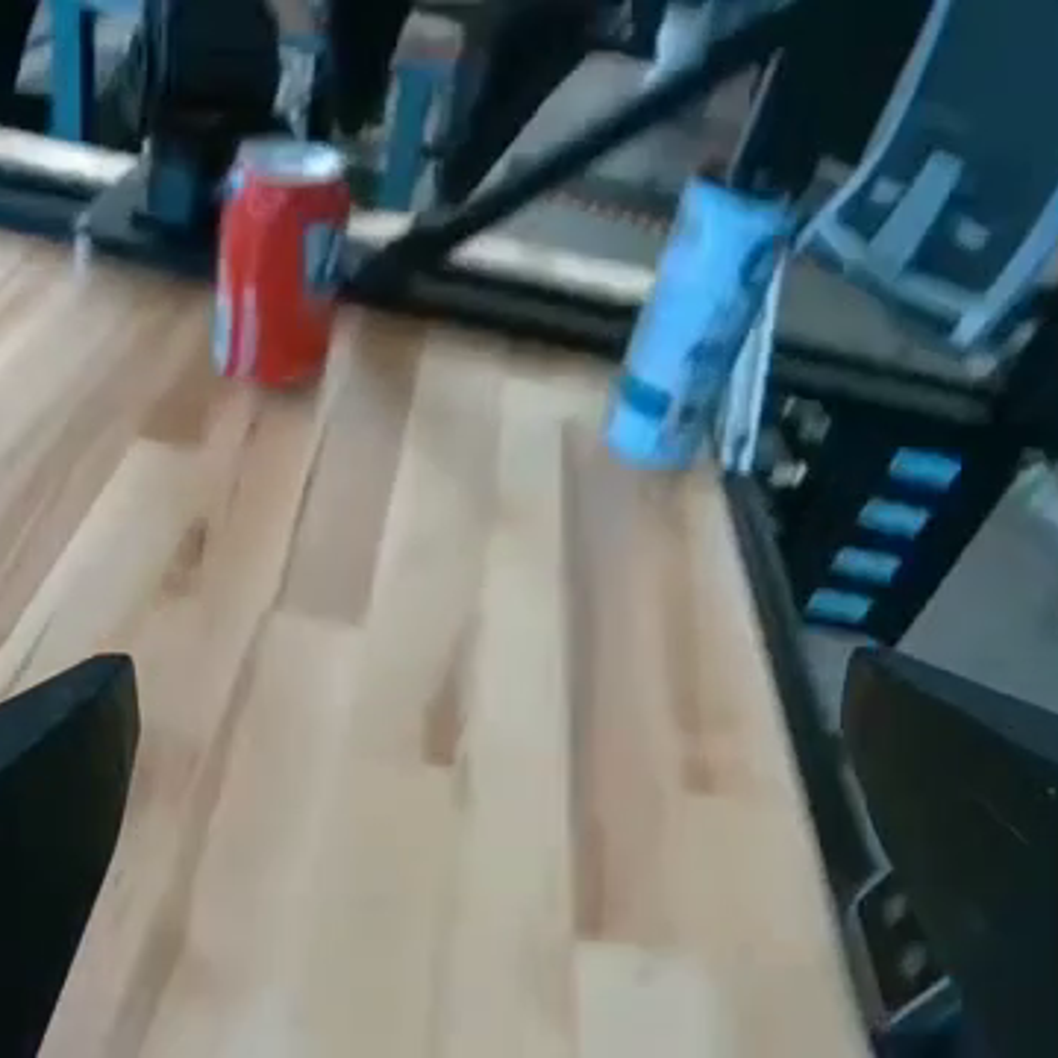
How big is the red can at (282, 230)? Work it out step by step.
Actual span ≈ 12.9 cm
Edges: (261, 383), (296, 138)
Apparent span = √((296 - 261)² + (383 - 138)²) = 247 px
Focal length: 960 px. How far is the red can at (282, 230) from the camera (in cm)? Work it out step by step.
Distance = focal length × actual span / apparent span = 960 × 12.9 / 247 = 50.1 cm
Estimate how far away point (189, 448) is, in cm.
48.6
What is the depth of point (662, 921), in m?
0.321
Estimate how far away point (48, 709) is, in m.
0.090
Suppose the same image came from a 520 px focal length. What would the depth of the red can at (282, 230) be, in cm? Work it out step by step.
Distance = focal length × actual span / apparent span = 520 × 12.9 / 247 = 27.2 cm
